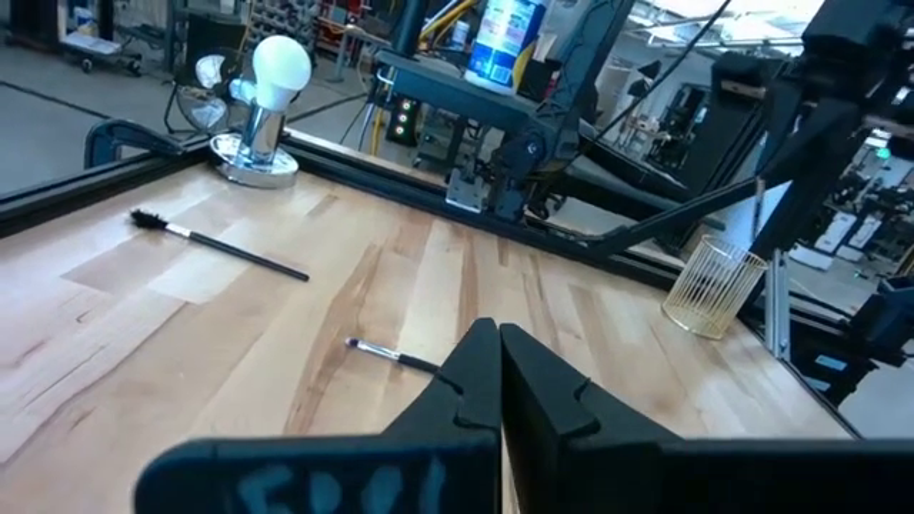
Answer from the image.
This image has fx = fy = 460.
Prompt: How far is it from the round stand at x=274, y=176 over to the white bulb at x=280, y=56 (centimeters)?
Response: 13

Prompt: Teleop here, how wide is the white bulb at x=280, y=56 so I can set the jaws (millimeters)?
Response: 55

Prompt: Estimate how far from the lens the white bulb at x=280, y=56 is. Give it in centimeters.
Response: 48

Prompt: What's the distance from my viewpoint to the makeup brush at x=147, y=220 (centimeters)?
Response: 37

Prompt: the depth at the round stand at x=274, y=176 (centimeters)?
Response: 51

